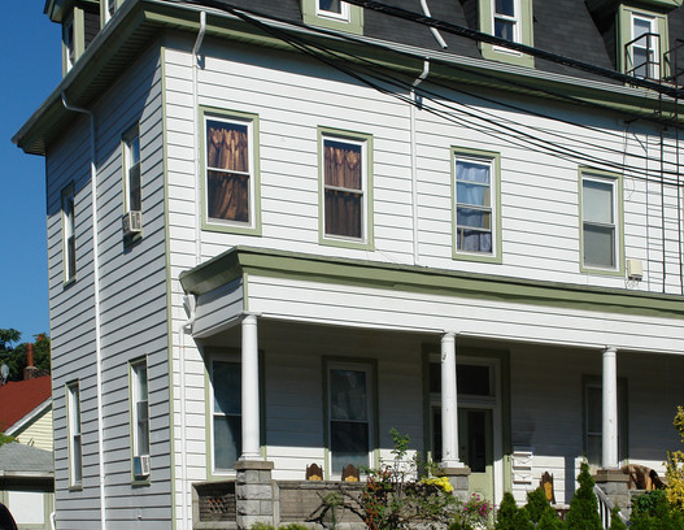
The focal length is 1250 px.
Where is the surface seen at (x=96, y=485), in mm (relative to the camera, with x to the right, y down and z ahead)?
(-3991, 3583, 20397)

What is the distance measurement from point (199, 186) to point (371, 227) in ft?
9.28

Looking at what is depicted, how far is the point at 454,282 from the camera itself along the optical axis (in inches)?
684

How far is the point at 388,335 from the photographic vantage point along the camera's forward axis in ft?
61.9

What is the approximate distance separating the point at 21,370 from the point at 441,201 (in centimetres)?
6257

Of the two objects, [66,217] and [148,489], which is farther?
[66,217]

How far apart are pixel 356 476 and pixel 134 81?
6.80 meters

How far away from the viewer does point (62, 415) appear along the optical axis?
22360mm

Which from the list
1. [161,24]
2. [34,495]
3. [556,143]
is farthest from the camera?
[34,495]

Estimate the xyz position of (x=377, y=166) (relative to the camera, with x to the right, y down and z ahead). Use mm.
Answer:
(544, -1516, 19272)

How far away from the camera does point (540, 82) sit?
67.0 feet

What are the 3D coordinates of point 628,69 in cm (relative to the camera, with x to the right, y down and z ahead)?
(507, -346, 2190)

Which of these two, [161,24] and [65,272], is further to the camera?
[65,272]

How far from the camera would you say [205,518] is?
1665cm

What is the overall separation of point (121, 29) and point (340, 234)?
4.37 meters

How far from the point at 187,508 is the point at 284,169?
5109mm

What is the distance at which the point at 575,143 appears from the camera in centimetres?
2094

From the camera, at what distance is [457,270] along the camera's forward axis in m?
18.0

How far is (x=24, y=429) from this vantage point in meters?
41.8

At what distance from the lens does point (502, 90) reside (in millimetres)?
20370

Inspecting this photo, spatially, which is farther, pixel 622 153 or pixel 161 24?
pixel 622 153

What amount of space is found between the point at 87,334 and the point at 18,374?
59.6 meters

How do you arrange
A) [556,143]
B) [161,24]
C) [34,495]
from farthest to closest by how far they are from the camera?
[34,495]
[556,143]
[161,24]
